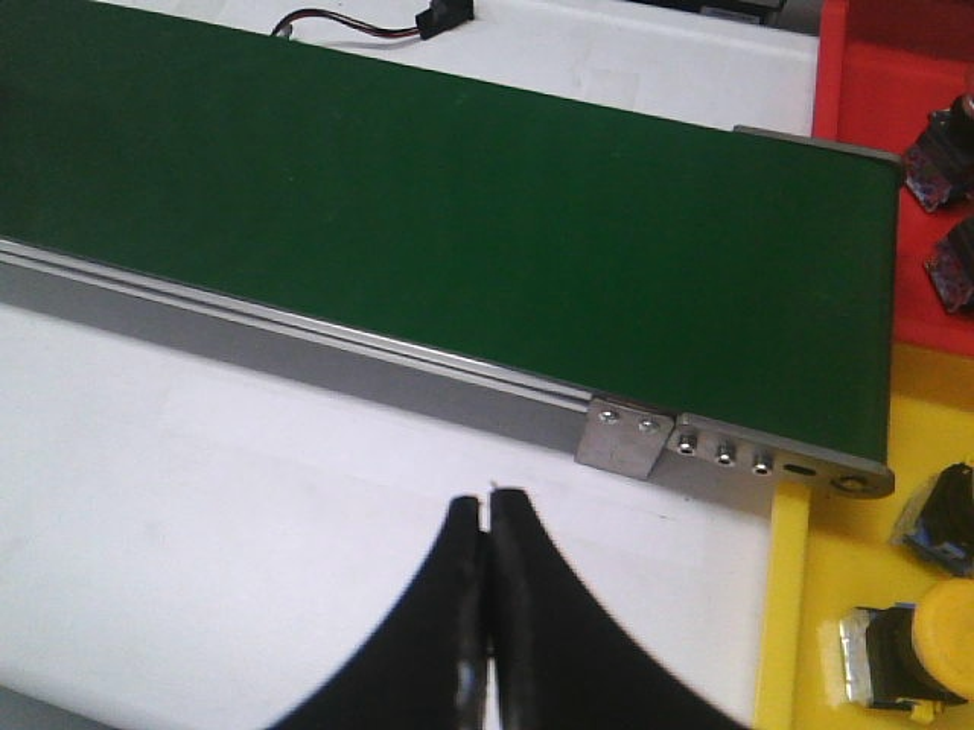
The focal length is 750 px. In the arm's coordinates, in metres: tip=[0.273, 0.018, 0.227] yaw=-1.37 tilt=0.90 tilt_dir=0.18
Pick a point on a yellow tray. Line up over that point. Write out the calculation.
Yellow tray: at (822, 607)
Spot straight below the gripper: (495, 685)
Offset right in the picture ~ 0.139 m
Offset up in the picture ~ 0.036 m
Picture right, in the arm's axes = (cos(yaw), sin(yaw)) = (cos(-1.37), sin(-1.37)) = (0.199, -0.980)
Picture up, in the arm's axes = (-sin(yaw), cos(yaw)) = (0.980, 0.199)
Move = offset right * picture right + offset up * picture up = 0.139 * (0.199, -0.980) + 0.036 * (0.980, 0.199) = (0.063, -0.129) m
Goal = tip + move = (0.273, 0.018) + (0.063, -0.129) = (0.336, -0.111) m
Length of the move = sqrt(0.063**2 + (-0.129)**2) = 0.144 m
Lined up before moving (within 0.02 m)? 0.144 >= 0.02, so no
